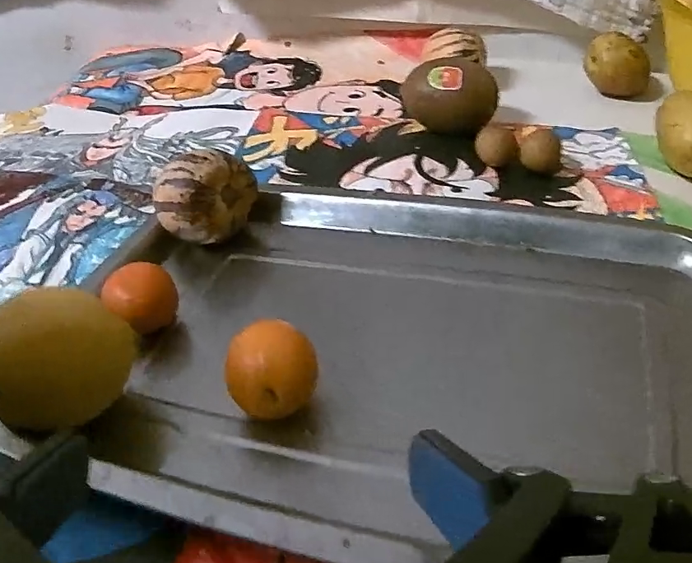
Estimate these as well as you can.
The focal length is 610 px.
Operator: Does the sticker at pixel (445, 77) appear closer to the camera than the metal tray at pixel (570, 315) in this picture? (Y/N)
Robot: N
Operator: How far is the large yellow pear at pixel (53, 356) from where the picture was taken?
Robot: Approximately 0.192 m
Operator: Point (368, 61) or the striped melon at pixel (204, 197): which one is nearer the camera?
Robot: The striped melon at pixel (204, 197)
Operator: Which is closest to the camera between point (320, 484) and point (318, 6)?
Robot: Point (320, 484)
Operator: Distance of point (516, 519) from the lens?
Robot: Approximately 0.079 m
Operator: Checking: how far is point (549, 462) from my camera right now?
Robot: Approximately 0.198 m
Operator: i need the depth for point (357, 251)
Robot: Approximately 0.305 m
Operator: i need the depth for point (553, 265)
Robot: Approximately 0.284 m
